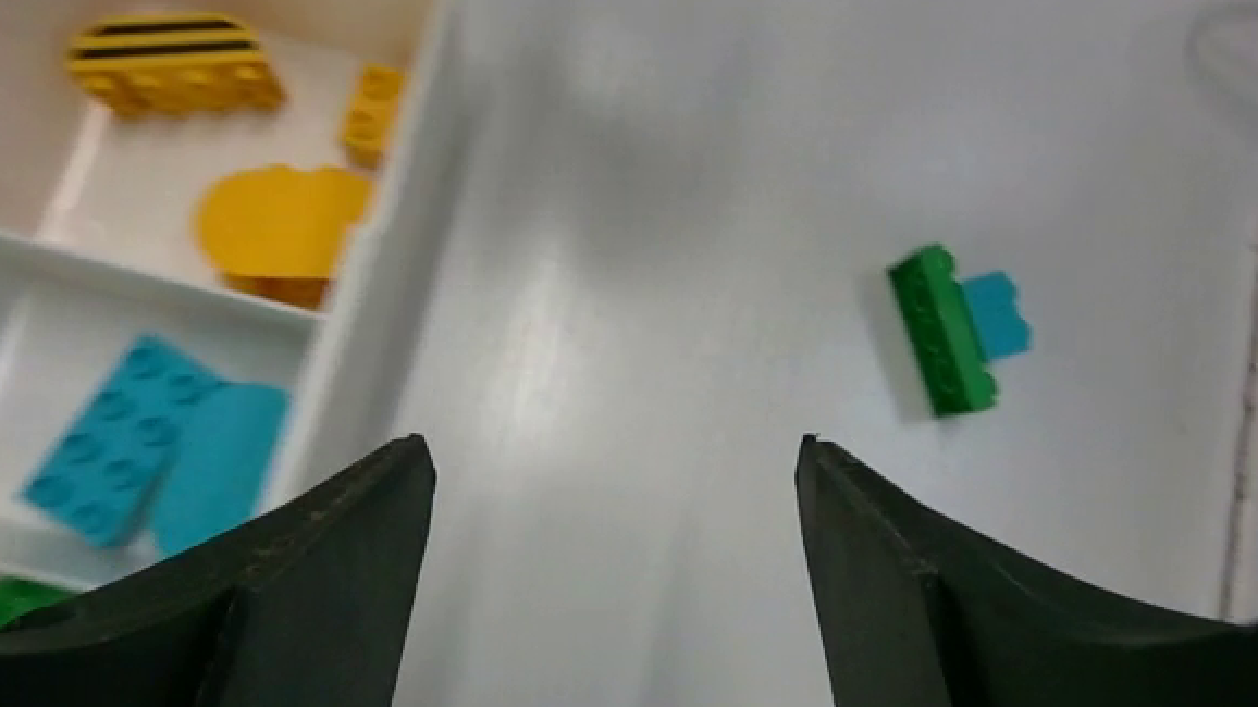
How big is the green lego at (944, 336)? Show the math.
Physical span: about 6.2 cm
Endpoints: (916, 252), (969, 411)
Span in pixels = sqrt((969 - 916)^2 + (411 - 252)^2) = 168 px
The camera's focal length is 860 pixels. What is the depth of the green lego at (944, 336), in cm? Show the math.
Depth = focal length * physical span / span in pixels = 860 * 6.2 / 168 = 31.7 cm
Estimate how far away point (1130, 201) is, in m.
0.36
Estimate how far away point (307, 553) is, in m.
0.10
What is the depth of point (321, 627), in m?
0.10
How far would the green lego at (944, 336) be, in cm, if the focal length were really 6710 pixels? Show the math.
Depth = focal length * physical span / span in pixels = 6710 * 6.2 / 168 = 247.6 cm
